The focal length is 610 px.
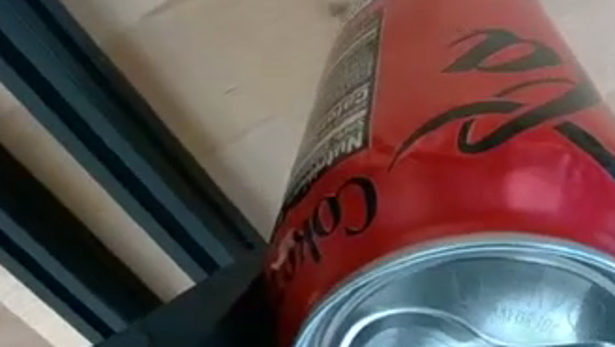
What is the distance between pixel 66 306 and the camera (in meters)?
0.235

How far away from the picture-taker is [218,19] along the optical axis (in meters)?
0.188

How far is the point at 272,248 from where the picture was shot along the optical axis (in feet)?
0.289

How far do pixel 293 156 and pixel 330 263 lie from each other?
0.138m

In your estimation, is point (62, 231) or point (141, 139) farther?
point (62, 231)

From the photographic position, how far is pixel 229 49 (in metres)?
0.192

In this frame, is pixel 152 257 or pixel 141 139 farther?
pixel 152 257

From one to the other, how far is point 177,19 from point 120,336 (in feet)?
0.440

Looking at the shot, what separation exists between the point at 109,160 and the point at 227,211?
4.2 centimetres

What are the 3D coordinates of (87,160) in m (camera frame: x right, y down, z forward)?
(-0.069, -0.004, 0.202)

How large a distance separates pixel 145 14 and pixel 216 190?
0.208ft

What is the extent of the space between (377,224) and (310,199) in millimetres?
14

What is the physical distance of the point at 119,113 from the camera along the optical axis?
0.654ft

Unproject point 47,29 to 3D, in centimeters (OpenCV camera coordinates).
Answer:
(-7.5, -4.2, 18.7)

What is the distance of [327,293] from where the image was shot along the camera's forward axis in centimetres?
7.2

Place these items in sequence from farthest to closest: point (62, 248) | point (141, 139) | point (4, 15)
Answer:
point (62, 248), point (141, 139), point (4, 15)

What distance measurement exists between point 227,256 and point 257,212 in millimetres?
19

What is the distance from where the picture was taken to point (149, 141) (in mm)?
205

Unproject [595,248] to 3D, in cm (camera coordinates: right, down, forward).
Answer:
(3.2, 0.8, 6.5)

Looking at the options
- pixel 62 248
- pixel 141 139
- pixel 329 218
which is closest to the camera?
pixel 329 218

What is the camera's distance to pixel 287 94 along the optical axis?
198 millimetres

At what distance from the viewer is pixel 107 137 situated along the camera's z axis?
0.197 metres

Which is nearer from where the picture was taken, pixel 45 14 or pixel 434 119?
pixel 434 119
